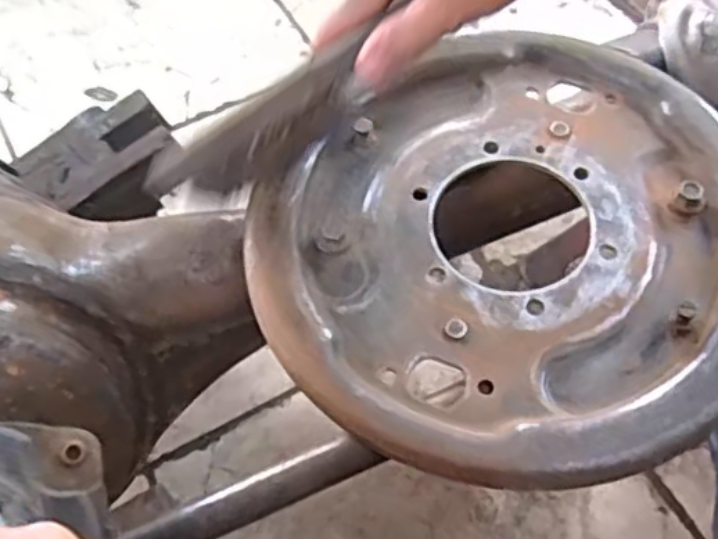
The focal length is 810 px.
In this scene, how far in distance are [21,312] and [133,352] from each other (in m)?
0.07

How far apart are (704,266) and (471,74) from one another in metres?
0.19

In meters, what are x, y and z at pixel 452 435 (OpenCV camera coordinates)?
(0.046, 0.082, 0.398)

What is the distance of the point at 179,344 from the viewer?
1.602 feet

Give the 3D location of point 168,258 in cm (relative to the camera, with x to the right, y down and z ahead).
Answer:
(-10.9, -0.6, 47.3)

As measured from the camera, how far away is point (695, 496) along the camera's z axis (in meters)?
0.71

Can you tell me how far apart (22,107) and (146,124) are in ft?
1.24

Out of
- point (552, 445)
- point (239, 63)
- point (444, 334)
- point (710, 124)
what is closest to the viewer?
point (552, 445)

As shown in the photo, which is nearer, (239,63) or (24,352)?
(24,352)

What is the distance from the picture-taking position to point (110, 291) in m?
0.45

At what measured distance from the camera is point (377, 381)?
1.392 ft

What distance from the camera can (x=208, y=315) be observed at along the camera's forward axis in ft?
1.58

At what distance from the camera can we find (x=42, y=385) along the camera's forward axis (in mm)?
426

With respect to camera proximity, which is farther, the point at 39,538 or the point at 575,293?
the point at 575,293

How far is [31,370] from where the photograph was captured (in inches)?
16.51

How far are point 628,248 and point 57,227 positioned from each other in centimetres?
32.5

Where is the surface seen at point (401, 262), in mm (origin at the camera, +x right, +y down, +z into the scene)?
(24, -4, 458)

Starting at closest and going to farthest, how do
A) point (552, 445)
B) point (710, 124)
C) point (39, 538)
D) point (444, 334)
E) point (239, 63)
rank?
point (39, 538) < point (552, 445) < point (444, 334) < point (710, 124) < point (239, 63)

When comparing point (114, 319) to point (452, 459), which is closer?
point (452, 459)

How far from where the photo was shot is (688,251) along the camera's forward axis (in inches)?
18.02

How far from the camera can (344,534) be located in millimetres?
714

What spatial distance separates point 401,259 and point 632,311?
130 mm

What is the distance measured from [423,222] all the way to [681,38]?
0.23m
